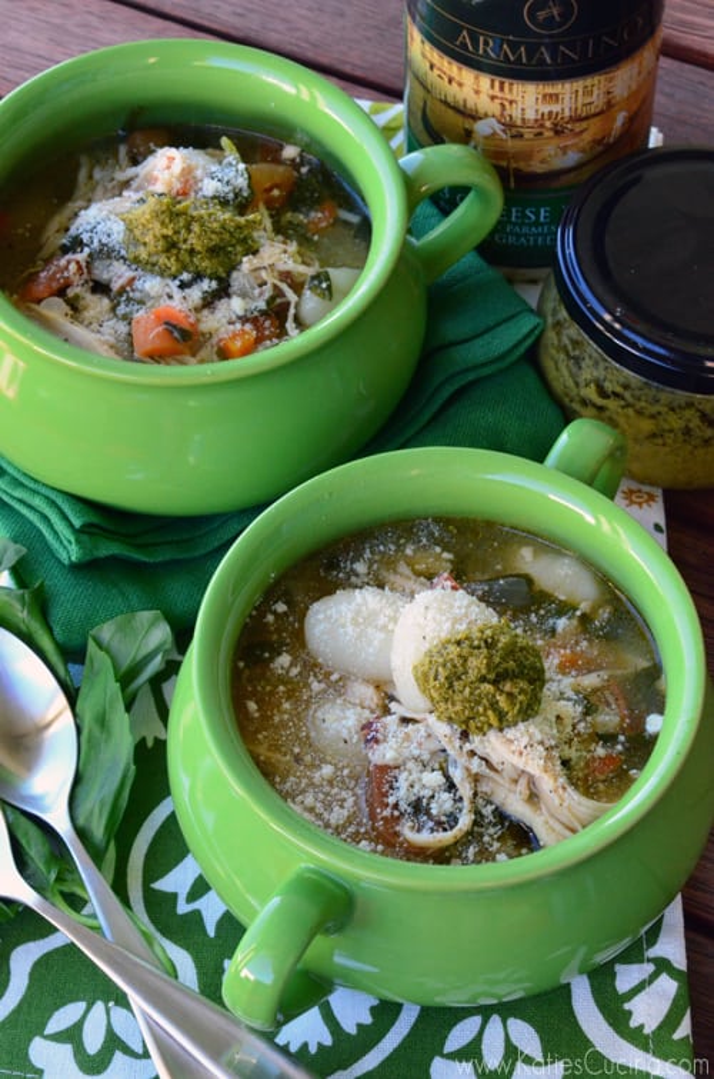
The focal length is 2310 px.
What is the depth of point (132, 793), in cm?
61.1
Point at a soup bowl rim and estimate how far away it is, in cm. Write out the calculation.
Location: (413, 872)
Edge pixels: (190, 675), (704, 679)
Size in the image = √((704 − 190)² + (679 − 675)²) = 514 px
Actual size ≈ 12.0 cm
Depth = focal length × actual size / size in the image = 2310 × 12.0 / 514 = 53.9 cm
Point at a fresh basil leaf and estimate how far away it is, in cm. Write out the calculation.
Location: (100, 755)
Edge pixels: (94, 640), (100, 861)
Size in the image = √((100 − 94)² + (861 − 640)²) = 221 px
Actual size ≈ 5.7 cm
Depth = focal length × actual size / size in the image = 2310 × 5.7 / 221 = 59.6 cm
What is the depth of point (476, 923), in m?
0.526
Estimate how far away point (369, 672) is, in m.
0.575
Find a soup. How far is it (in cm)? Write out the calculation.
Location: (446, 690)
Edge pixels: (232, 673), (660, 708)
Size in the image = √((660 − 232)² + (708 − 673)²) = 429 px
Actual size ≈ 10.5 cm
Depth = focal length × actual size / size in the image = 2310 × 10.5 / 429 = 56.5 cm
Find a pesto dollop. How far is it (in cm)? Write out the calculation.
Location: (483, 678)
Edge pixels: (416, 680), (544, 675)
Size in the image = √((544 − 416)² + (680 − 675)²) = 128 px
Actual size ≈ 3.0 cm
Depth = focal length × actual size / size in the image = 2310 × 3.0 / 128 = 54.1 cm
